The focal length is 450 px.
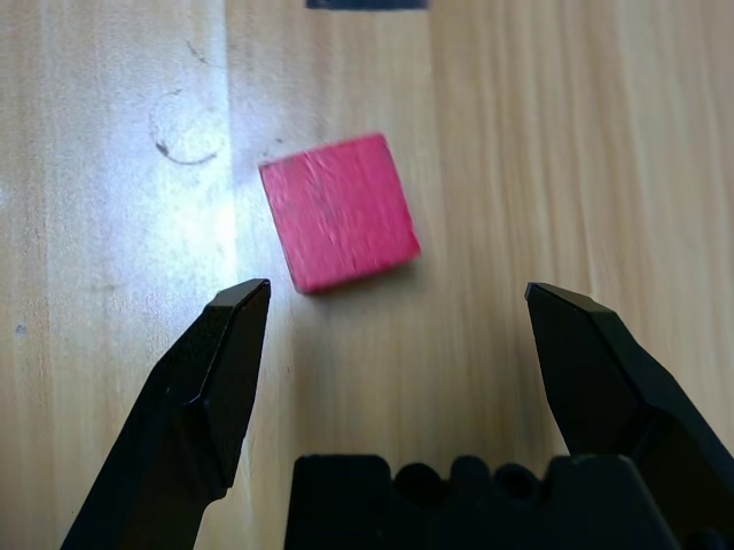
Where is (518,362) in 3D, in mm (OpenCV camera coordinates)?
(61, 34, 173)

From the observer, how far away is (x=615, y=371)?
86mm

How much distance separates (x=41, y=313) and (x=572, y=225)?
0.202 metres

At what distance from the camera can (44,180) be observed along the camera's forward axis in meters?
0.164

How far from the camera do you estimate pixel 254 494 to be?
0.532ft

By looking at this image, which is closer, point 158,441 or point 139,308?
point 158,441

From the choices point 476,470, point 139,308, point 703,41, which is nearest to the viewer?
point 476,470

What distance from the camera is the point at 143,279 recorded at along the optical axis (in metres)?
0.165

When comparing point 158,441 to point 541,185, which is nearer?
point 158,441

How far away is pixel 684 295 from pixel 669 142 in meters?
0.063

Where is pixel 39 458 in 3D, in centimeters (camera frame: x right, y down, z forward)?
(-11.3, 6.5, 15.7)

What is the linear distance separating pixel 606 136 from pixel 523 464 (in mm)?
134

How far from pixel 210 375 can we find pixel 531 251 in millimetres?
136

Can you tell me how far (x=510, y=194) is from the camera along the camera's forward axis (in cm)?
17.8

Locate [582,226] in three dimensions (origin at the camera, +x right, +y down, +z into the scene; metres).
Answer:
(0.088, -0.019, 0.179)

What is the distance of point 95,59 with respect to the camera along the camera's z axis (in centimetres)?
16.9

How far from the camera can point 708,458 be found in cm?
6.9

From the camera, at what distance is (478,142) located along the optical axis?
17.9 cm

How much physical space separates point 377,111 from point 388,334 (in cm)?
8.7

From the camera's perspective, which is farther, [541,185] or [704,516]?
[541,185]

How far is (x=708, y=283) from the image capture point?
180mm

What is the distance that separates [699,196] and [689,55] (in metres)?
0.060

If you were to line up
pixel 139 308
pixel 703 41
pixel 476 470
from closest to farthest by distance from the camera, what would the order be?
pixel 476 470
pixel 139 308
pixel 703 41
